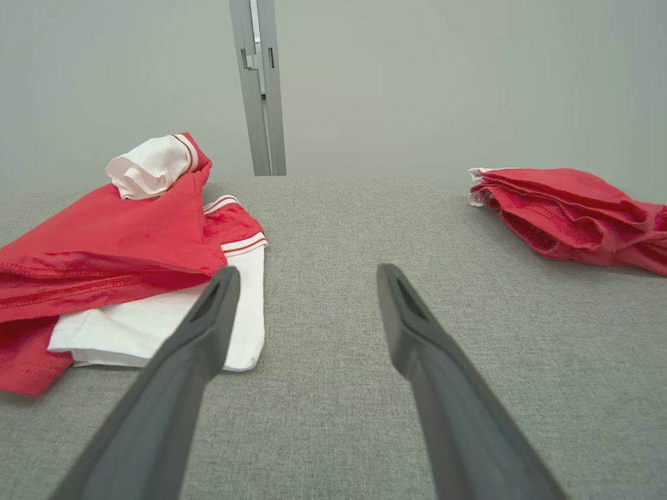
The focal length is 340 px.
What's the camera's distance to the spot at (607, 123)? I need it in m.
about 0.727 metres
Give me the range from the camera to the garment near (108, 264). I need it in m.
about 0.213 metres
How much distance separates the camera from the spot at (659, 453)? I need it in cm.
about 18.2 centimetres
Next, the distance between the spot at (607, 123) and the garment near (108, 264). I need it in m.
about 0.903 metres
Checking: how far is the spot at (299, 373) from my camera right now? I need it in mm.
about 207 millimetres
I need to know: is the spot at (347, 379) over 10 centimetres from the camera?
yes
